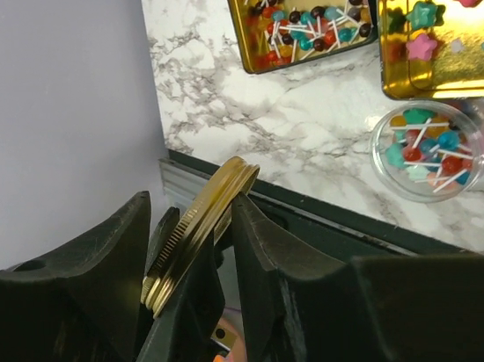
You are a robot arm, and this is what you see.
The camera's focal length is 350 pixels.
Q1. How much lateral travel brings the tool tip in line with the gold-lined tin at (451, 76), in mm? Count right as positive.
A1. 217

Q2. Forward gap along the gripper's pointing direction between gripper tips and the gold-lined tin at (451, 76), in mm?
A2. 156

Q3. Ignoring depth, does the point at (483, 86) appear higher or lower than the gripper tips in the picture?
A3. higher

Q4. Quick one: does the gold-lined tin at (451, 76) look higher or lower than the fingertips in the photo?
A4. higher

